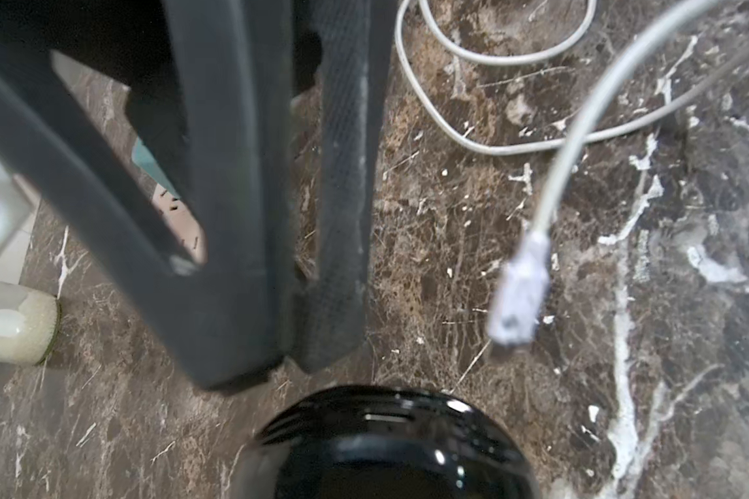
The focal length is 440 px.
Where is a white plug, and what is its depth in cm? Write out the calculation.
Pixel: (524, 274)
Opposite edges: (504, 345), (539, 233)
Size in the image = √((539 − 504)² + (345 − 233)²) = 117 px
Actual size ≈ 4.9 cm
Depth = focal length × actual size / size in the image = 440 × 4.9 / 117 = 18.4 cm
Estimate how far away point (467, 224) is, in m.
0.216
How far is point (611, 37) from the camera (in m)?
0.201
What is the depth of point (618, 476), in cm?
16.2
